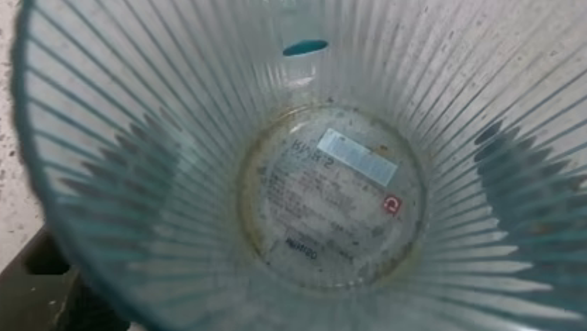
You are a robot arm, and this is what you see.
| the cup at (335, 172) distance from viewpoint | 15 centimeters |
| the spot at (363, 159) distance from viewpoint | 15 centimeters |
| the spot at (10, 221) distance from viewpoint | 16 centimeters |
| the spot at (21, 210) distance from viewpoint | 16 centimeters |
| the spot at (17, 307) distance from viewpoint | 7 centimeters |
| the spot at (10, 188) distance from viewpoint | 16 centimeters |
